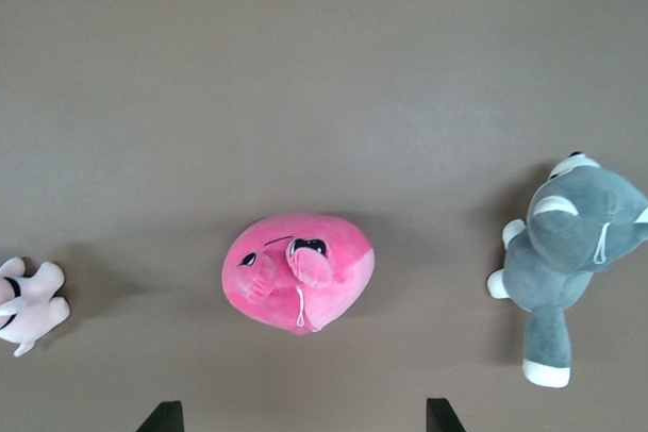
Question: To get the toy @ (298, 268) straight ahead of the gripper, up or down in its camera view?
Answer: Up.

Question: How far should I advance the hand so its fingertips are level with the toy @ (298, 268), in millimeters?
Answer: Approximately 251 mm.

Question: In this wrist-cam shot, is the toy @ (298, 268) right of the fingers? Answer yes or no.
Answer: No.

